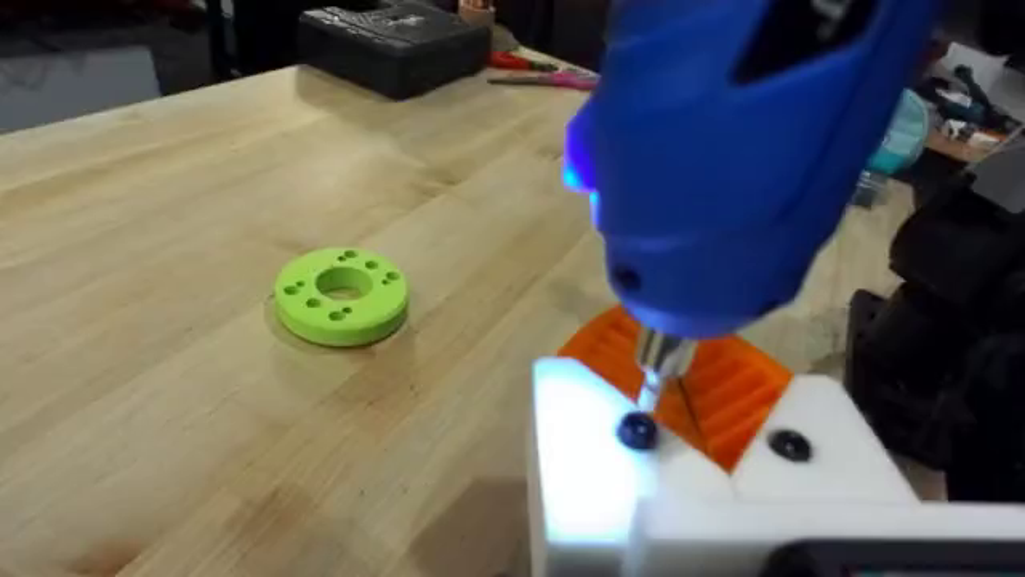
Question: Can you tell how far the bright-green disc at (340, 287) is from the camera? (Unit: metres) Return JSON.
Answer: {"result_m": 0.418}

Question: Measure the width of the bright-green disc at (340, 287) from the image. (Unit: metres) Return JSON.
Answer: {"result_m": 0.085}

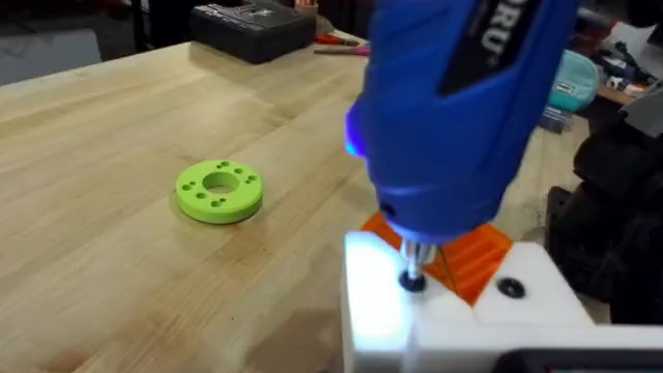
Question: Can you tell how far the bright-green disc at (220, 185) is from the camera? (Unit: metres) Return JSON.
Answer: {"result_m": 0.418}

